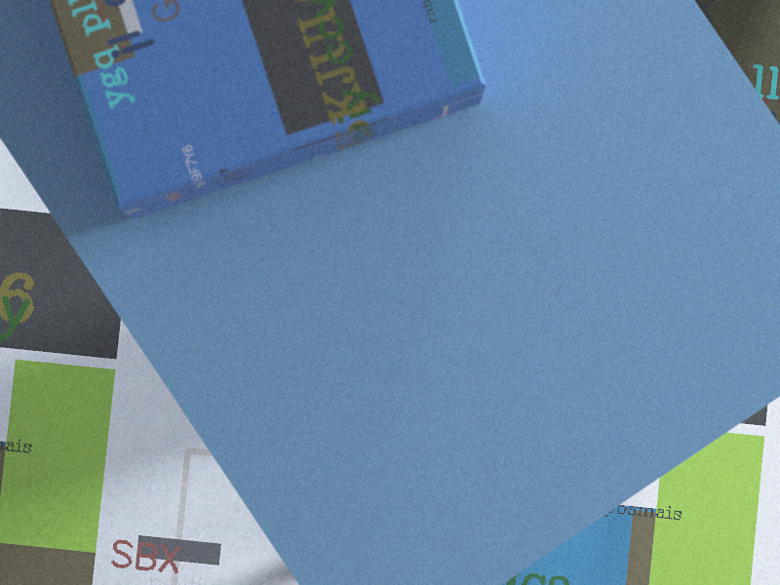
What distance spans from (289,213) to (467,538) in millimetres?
91

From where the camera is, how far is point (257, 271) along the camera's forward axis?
1.900 ft

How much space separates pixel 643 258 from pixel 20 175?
2.163 feet

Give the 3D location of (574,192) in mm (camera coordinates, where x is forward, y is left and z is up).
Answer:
(580, -45, 25)

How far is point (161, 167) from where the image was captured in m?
0.544

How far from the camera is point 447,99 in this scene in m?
0.549

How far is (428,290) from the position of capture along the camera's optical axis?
579mm

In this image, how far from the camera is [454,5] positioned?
545mm

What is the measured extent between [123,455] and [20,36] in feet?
2.031

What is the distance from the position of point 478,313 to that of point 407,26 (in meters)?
0.076

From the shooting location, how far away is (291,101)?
54.4 cm

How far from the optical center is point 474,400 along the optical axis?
1.895 ft

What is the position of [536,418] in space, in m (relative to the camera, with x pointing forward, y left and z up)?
(0.577, -0.036, -0.031)

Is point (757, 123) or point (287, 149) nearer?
point (287, 149)

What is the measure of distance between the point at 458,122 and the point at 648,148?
4.7 cm

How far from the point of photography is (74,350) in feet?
3.885

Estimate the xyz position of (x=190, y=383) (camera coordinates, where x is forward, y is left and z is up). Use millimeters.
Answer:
(578, 49, -22)

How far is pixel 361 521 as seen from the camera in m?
0.576

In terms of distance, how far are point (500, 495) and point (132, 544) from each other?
62.8 centimetres

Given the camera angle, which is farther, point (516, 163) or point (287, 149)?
point (516, 163)
